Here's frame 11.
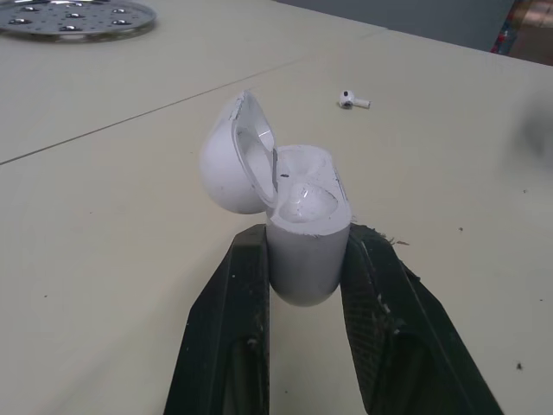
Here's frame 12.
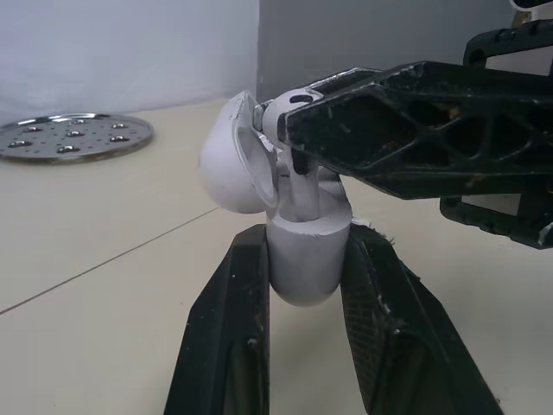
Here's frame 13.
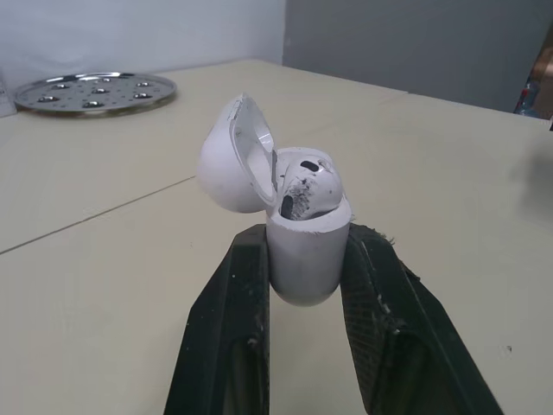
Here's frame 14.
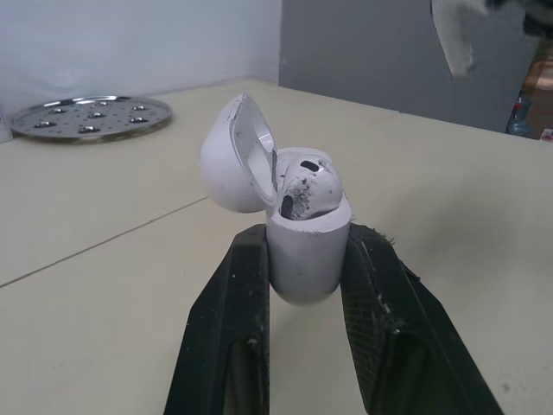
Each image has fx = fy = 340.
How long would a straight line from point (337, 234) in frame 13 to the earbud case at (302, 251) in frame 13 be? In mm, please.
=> 8
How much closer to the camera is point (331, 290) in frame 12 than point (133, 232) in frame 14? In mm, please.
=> 144
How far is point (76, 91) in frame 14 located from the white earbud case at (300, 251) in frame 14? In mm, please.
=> 562
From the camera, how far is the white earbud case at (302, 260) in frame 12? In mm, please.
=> 77
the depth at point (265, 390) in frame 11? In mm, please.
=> 65
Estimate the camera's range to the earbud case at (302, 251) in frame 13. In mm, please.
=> 74
